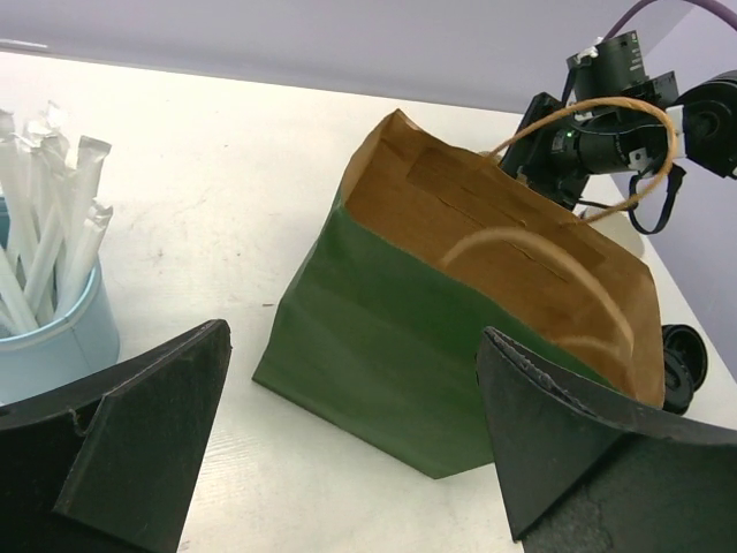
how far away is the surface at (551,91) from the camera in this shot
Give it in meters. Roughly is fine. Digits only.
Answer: 0.88
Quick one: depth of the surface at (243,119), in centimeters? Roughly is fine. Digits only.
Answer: 61
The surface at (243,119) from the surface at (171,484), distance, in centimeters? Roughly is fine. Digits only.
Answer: 58
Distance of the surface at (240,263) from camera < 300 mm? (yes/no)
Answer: no
